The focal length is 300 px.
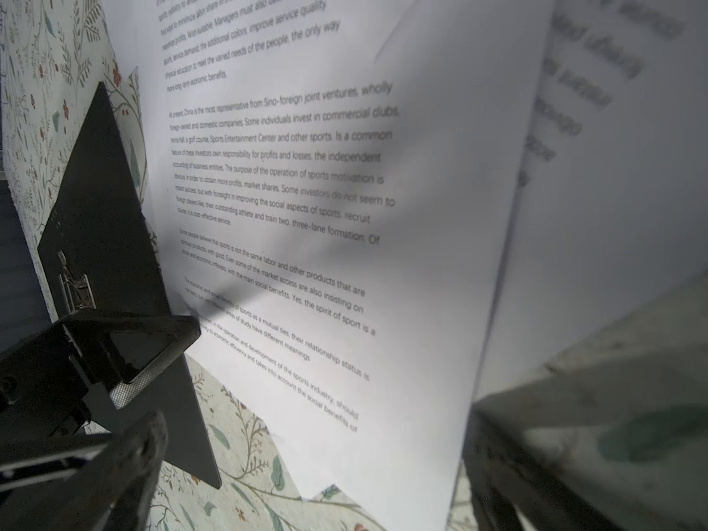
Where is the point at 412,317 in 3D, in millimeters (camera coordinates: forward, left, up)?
(104, -19, -16)

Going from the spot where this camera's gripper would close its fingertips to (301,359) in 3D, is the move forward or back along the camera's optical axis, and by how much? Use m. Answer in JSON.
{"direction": "forward", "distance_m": 0.044}

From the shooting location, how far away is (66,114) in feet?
0.852

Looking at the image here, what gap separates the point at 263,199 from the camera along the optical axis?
13.1 cm

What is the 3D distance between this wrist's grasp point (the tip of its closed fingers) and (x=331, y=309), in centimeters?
4.2

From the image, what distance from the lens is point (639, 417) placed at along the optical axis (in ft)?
0.257

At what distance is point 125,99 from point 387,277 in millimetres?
220

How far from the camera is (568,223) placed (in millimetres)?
77

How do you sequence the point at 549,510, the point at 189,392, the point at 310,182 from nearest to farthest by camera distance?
the point at 549,510
the point at 310,182
the point at 189,392

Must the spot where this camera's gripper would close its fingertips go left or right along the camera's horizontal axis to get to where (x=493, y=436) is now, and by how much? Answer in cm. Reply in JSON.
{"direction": "right", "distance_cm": 5.1}

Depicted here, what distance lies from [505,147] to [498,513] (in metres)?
0.091

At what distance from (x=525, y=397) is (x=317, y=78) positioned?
0.114 meters

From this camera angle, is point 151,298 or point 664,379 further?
point 151,298

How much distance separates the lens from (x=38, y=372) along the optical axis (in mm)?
141

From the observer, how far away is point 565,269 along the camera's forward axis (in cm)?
7.9

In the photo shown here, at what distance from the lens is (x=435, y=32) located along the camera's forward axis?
8.2cm

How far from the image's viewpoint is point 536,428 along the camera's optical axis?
0.297 ft

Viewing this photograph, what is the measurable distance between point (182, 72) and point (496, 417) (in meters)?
0.198

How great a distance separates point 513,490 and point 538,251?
0.056 m

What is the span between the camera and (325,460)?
14.4cm

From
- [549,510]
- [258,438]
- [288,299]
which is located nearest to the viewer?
[549,510]

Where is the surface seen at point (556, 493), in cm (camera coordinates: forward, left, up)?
(7.1, -4.2, -4.6)

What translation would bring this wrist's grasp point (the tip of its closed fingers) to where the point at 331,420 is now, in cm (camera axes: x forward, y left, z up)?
(4.1, -0.2, -1.7)

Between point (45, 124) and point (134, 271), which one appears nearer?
point (134, 271)

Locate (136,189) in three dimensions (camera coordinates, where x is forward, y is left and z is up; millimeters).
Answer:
(204, 164, 54)

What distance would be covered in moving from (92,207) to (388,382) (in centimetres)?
32.7

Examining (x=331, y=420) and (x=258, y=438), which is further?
(x=258, y=438)
